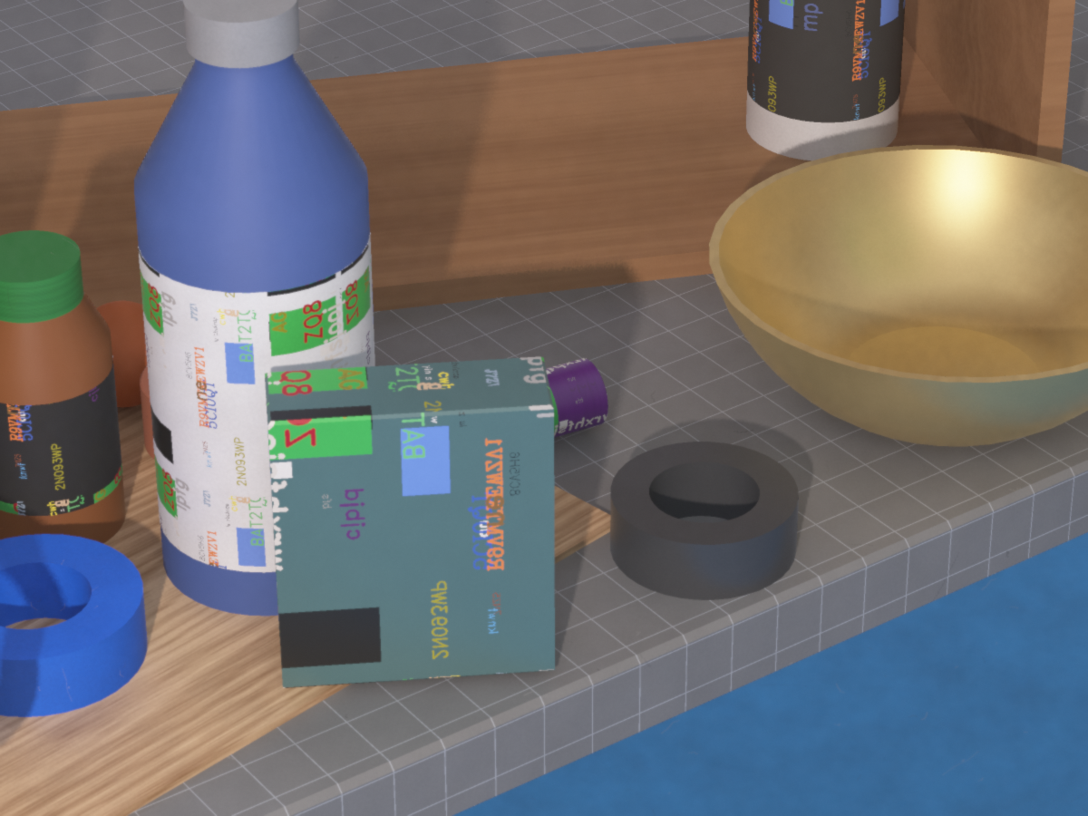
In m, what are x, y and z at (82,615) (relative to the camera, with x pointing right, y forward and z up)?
(-0.125, 0.910, -0.056)

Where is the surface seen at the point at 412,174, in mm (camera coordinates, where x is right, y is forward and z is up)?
(-45, 1153, 80)

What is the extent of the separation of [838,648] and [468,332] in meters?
1.39

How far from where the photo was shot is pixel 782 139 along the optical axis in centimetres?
116.0

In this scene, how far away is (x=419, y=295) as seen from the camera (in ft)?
3.58

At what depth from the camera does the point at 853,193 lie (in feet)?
3.55

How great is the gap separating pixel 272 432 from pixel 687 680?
5.97 inches

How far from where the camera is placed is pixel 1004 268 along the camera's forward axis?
1.08 m

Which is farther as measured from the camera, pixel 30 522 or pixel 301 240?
pixel 30 522

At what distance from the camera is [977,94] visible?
1.17 meters

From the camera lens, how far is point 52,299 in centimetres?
93.1

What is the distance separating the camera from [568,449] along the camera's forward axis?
1019 mm

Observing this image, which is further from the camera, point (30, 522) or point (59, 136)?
point (59, 136)

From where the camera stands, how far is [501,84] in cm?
121.1

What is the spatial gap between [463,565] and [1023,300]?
0.26 m

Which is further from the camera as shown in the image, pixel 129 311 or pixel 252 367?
pixel 129 311

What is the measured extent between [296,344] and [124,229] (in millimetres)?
238

